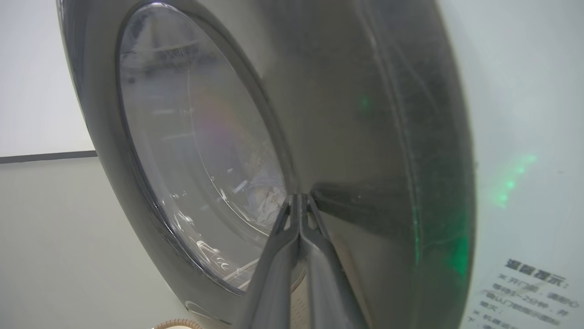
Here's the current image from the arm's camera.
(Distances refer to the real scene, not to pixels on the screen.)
How much distance lies between pixel (81, 209) and pixel (61, 203), point to point?
129 mm
Say the depth of pixel (101, 225).
Depth: 802 mm.
Which is nearer to us in this shot, pixel (61, 203) or pixel (94, 284)?
The nearer one is pixel (94, 284).
Which is further off, pixel (73, 208) or pixel (80, 261)?
Pixel (73, 208) is further away.
pixel (100, 255) vs pixel (81, 209), which is further away
Pixel (81, 209), by depth.
Please determine how far apart pixel (100, 255) and pixel (80, 261) are.
Roughly 49 mm.
